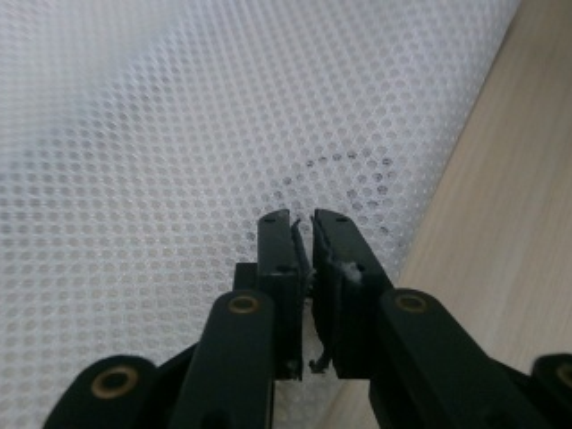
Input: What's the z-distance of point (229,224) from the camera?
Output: 11.4 cm
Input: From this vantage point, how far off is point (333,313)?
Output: 7.8 cm
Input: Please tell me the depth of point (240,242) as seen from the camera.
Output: 11.1 cm
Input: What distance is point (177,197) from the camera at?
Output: 12.0 cm
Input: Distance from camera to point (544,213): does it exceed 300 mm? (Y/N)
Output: N
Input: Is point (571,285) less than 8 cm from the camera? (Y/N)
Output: N
